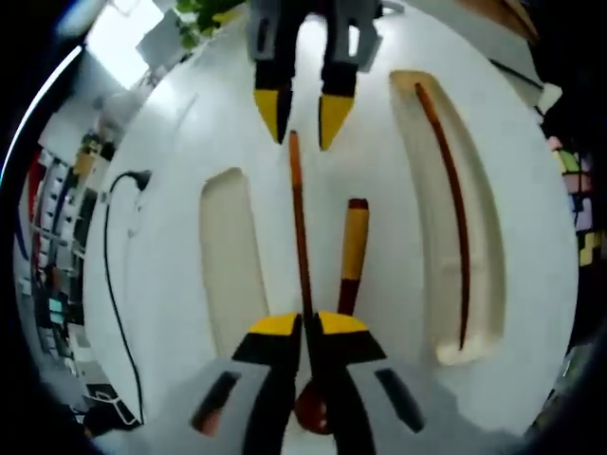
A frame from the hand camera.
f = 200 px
Of the two, point column 139, row 201 and the loose chopstick located at column 300, row 227, the one nearest the camera is the loose chopstick located at column 300, row 227.
From the lens, the white table located at column 170, row 170 is about 22.5 cm away.
From the viewpoint of this photo, point column 213, row 74 is 31.4 cm away.
From where the picture was taken, point column 444, row 242 is about 10.8 cm away.
Between point column 324, row 307 and point column 220, row 245, the object deeper in the scene is point column 220, row 245.
The depth of point column 205, row 284 is 14.9 cm.
